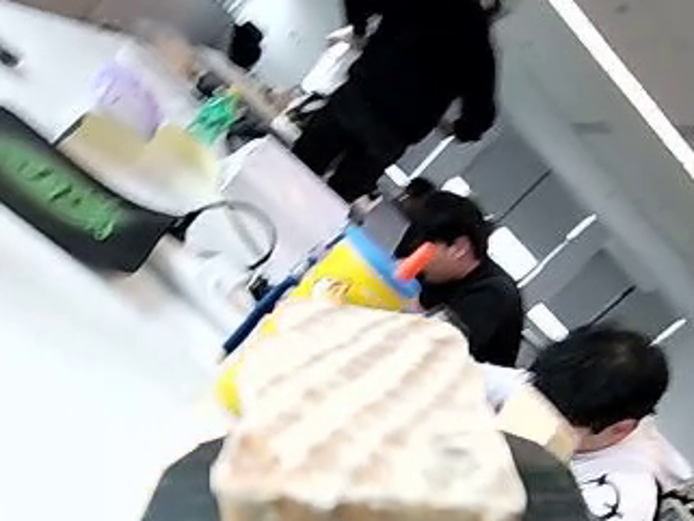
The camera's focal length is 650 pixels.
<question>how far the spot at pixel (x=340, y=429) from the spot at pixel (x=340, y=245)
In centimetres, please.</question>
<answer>~52.7cm</answer>
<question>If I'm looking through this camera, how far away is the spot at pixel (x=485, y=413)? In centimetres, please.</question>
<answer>~6.7cm</answer>
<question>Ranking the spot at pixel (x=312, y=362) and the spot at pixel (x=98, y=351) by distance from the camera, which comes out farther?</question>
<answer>the spot at pixel (x=98, y=351)</answer>
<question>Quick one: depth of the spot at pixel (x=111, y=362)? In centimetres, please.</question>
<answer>~51.0cm</answer>
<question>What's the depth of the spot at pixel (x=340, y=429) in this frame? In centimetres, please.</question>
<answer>~6.3cm</answer>
